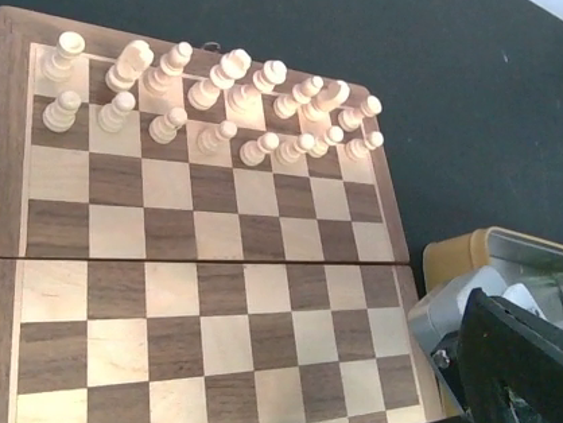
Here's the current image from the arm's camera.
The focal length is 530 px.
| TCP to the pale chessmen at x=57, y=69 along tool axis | 0.203 metres |
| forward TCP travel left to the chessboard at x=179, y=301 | 0.144 metres |
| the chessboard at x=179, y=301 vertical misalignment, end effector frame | 0.127 metres down |
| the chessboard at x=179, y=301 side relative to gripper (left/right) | left |
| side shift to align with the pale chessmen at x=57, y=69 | 0.090 metres to the left |
